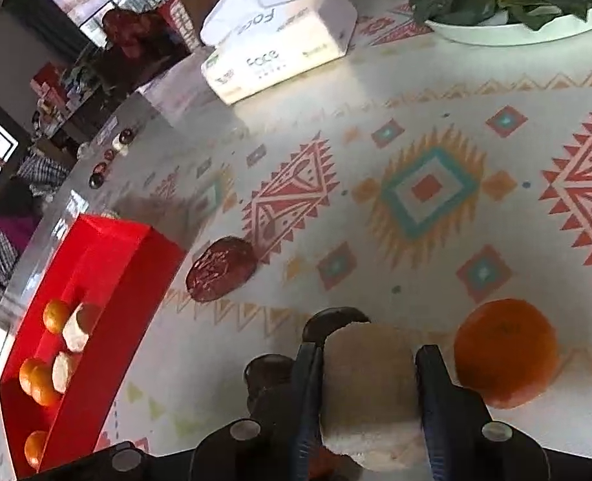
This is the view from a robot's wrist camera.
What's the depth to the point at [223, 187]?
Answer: 29.8cm
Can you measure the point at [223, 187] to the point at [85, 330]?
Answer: 15.1cm
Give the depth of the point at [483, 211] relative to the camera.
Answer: 15.3cm
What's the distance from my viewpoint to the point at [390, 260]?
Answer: 16.9cm
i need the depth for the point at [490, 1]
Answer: 20.6cm
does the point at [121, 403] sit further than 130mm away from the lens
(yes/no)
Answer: Yes
